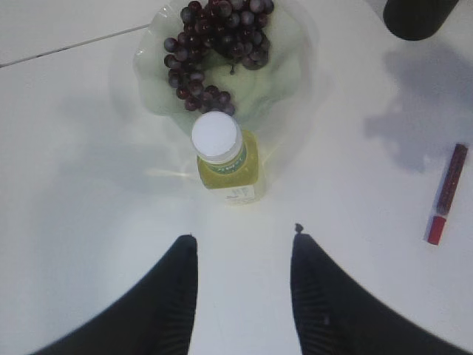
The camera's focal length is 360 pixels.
Input: From the fingertips, how far forward (along the gripper axis) is the wavy translucent green plate at column 255, row 89?
Output: Approx. 16.4 inches.
Input: In the direction the gripper is pointing, how far off is the dark grape at column 170, row 42?
Output: Approximately 15.9 inches.
Input: What's the approach-axis offset to the bottle at column 229, row 166 from the fingertips?
Output: I'd say 7.6 inches.
Input: Am I to the right of the bottle at column 229, row 166, meaning I should slide left? Answer yes or no.
Output: yes
Input: Determine whether the gripper is lined up with the wavy translucent green plate at column 255, row 89 to a tolerance of 2 inches. Answer yes or no.
Output: yes
Input: Where do I need to move, side to side and up and down, to be pointing at the dark grape at column 170, row 42?
Output: Roughly 3.7 inches left and 2.0 inches up.
